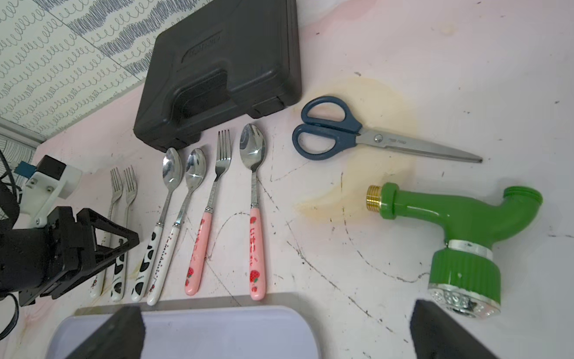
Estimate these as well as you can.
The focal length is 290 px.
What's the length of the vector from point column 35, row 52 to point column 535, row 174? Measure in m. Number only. 0.764
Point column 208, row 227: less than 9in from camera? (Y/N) N
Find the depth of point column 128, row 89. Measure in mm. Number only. 618
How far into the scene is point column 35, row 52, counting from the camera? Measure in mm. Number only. 524
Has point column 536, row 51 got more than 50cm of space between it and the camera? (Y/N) N
